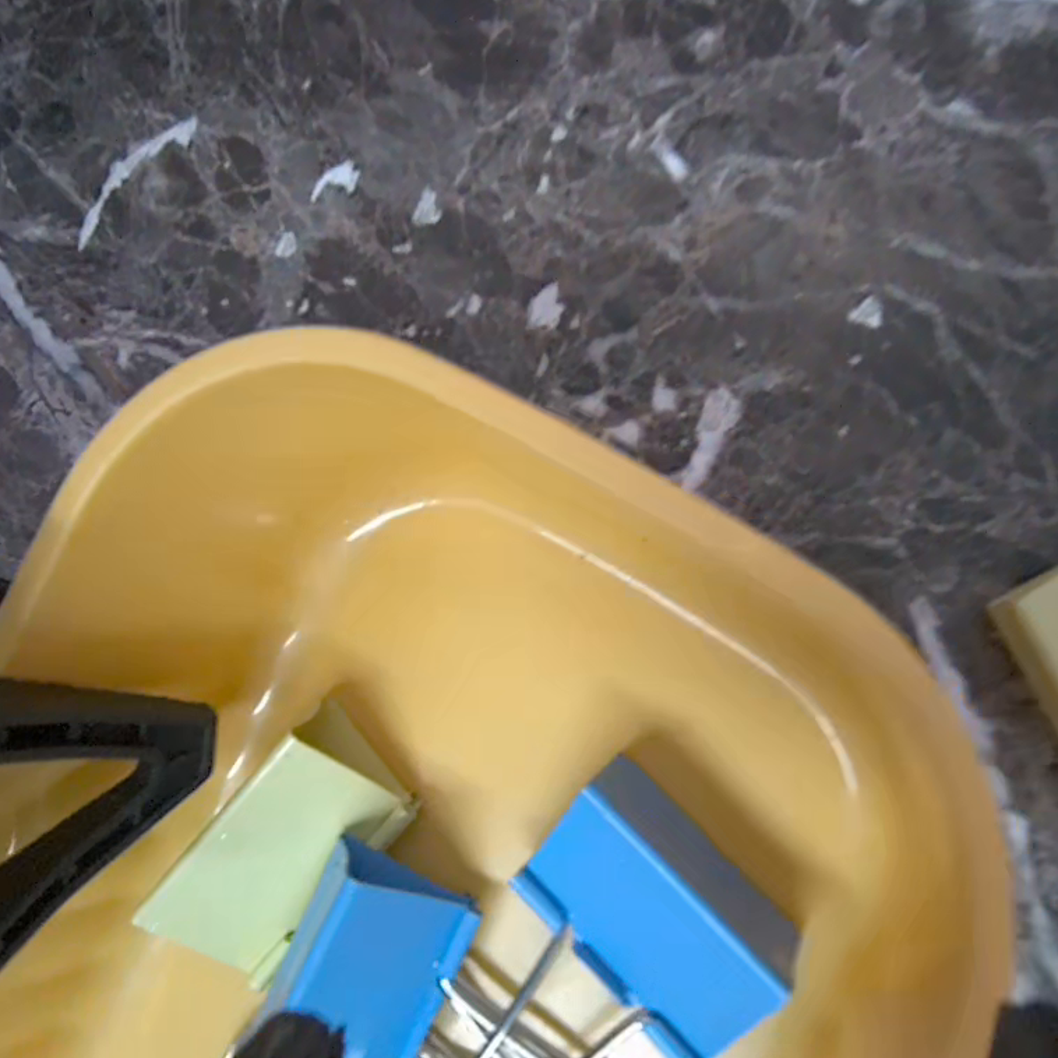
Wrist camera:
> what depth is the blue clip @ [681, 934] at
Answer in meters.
around 0.173m
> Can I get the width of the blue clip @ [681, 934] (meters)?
around 0.031m
